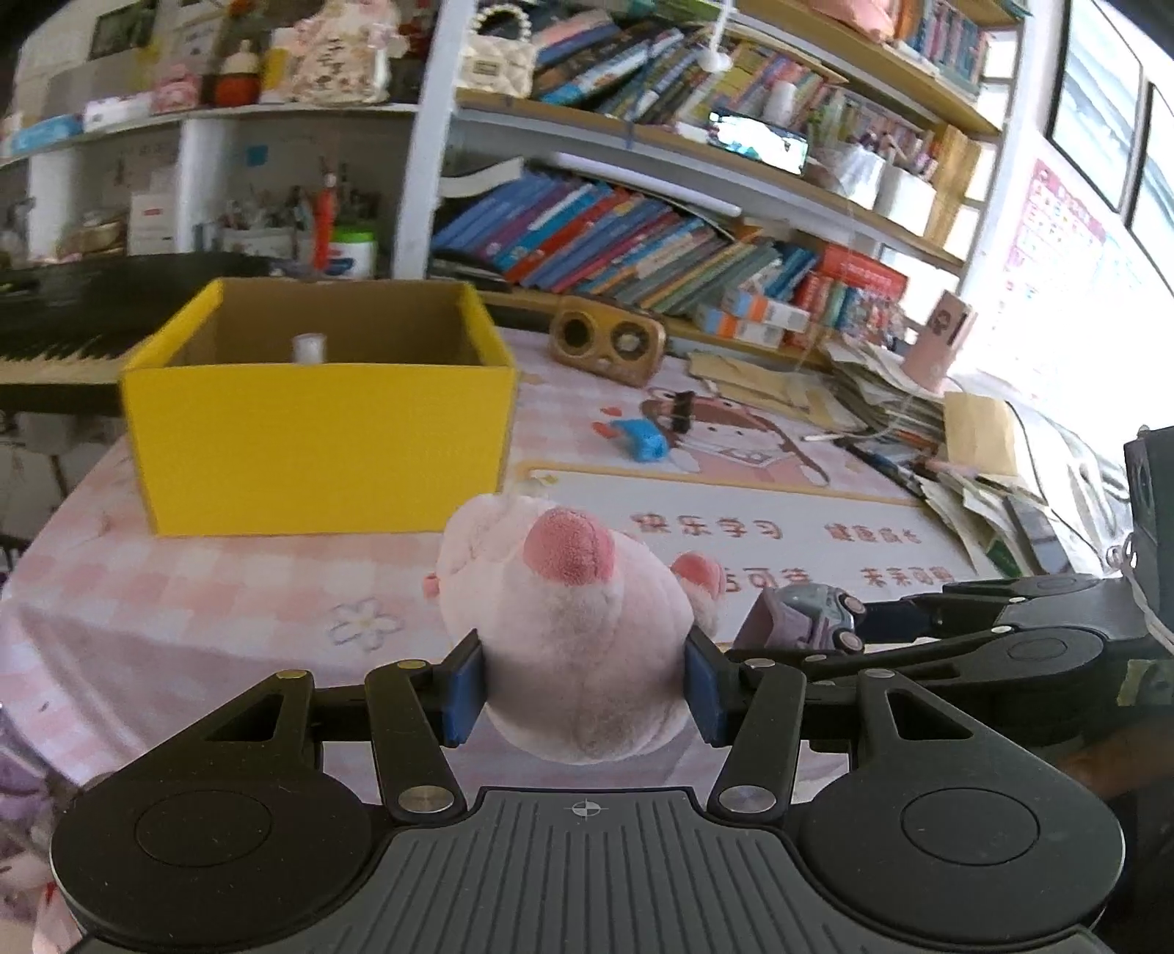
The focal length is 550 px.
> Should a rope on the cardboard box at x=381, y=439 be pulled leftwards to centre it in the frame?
no
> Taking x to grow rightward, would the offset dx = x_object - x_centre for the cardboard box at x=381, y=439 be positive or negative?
negative
